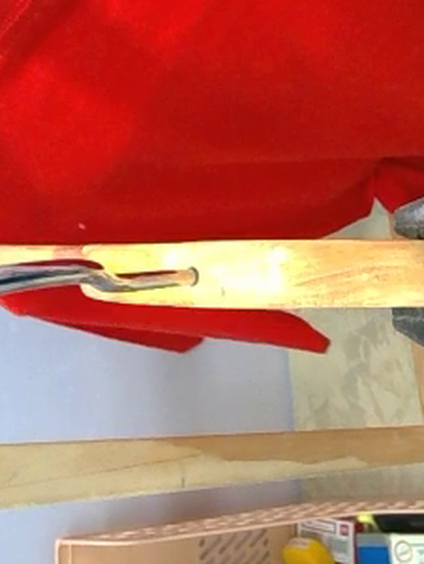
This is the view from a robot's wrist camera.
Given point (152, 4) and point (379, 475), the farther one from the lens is point (379, 475).
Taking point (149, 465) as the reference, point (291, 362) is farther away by 55 centimetres.
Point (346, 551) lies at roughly 67 centimetres from the camera.
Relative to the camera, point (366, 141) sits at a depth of 49 centimetres.
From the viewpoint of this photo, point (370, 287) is 11 centimetres away.
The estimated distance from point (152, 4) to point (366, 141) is 23 centimetres.
